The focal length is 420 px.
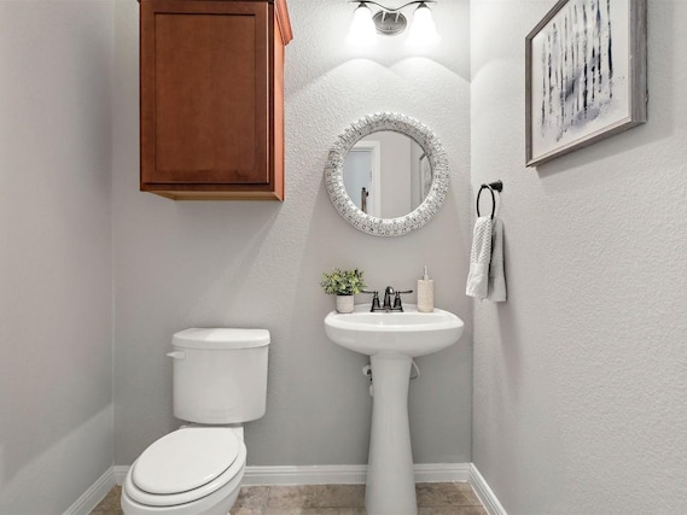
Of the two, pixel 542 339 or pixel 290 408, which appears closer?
pixel 542 339

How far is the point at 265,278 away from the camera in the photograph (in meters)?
1.99

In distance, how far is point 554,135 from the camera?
50.1 inches

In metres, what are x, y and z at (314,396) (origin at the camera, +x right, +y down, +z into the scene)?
(-0.14, 0.66, 2.02)

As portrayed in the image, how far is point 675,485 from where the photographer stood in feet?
2.80

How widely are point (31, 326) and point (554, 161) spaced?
1.81 meters

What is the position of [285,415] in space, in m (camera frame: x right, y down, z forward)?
(-0.28, 0.75, 2.01)

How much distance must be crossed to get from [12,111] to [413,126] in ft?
5.04

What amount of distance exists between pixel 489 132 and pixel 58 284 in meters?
1.82

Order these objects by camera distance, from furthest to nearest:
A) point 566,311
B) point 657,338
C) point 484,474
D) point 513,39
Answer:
point 484,474
point 513,39
point 566,311
point 657,338

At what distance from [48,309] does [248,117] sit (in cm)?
102

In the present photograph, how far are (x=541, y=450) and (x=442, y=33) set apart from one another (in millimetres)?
1831

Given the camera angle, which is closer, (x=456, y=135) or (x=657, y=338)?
(x=657, y=338)

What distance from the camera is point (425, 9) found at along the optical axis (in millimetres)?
1928

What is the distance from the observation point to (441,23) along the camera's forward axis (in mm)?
2037

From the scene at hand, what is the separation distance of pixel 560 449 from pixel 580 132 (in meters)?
0.91

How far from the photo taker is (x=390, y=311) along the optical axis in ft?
6.26

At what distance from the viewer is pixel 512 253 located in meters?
1.58

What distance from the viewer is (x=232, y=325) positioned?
1.98 metres

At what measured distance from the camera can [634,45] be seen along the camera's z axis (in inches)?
36.7

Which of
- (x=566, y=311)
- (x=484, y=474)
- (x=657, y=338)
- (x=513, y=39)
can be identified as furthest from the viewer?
(x=484, y=474)

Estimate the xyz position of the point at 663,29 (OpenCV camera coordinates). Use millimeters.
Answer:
(661, -472, 886)

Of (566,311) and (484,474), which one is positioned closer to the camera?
(566,311)
